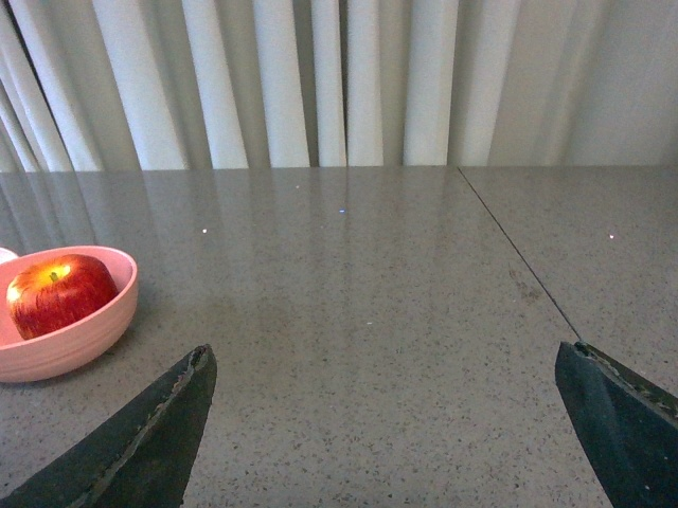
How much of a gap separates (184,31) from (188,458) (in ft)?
2.362

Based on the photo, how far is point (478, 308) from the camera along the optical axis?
1.277 feet

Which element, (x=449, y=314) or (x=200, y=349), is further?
(x=449, y=314)

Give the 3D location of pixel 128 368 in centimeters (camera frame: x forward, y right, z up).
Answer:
(32.9, -16.5, -8.6)

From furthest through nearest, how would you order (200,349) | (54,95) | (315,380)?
(54,95), (315,380), (200,349)

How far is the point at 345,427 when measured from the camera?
10.97 inches

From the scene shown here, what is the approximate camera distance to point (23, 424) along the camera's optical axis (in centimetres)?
28.4

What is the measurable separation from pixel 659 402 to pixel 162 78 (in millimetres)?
768

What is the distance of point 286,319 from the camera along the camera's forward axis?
38.0 centimetres

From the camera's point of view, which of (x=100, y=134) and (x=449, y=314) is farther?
(x=100, y=134)

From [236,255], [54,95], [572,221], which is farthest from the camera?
[54,95]

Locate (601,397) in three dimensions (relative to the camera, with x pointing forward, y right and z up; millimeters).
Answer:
(83, 52, -28)

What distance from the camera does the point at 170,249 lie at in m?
0.504

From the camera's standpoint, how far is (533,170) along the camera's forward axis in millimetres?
732

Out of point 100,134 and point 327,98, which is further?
point 100,134

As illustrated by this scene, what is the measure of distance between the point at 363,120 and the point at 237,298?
1.431 ft

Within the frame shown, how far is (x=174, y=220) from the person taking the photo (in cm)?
57.5

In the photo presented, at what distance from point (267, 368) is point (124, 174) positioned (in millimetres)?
594

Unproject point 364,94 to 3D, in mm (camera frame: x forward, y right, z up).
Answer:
(692, 42, 271)

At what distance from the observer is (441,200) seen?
24.35 inches

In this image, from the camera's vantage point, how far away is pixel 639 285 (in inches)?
16.43

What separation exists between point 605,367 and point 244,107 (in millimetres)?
727

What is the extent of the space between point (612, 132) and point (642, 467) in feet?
2.728
